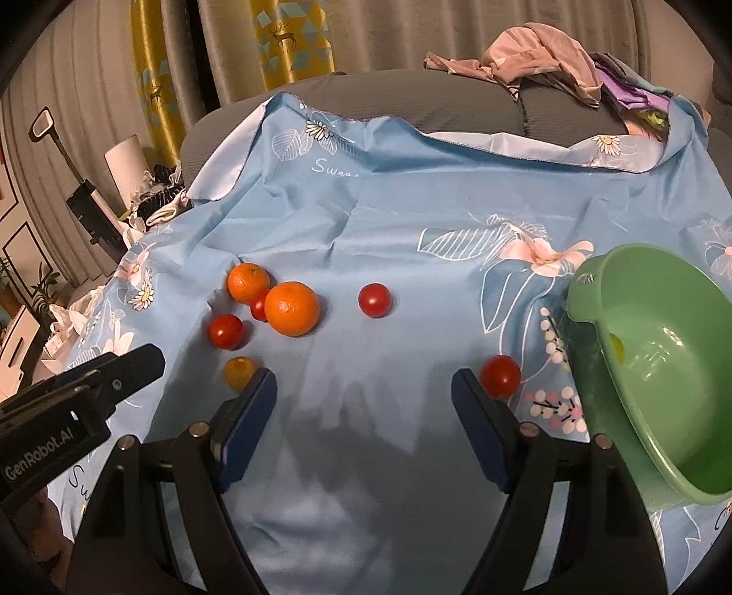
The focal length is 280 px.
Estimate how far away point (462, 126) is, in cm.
41.5
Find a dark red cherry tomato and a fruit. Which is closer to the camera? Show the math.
Dark red cherry tomato: at (499, 379), depth ≈ 15.4 cm
Fruit: at (291, 304), depth ≈ 20.8 cm
Depths: 15.4 < 20.8
Closer: dark red cherry tomato
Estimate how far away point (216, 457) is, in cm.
6.3
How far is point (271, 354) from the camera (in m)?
0.216
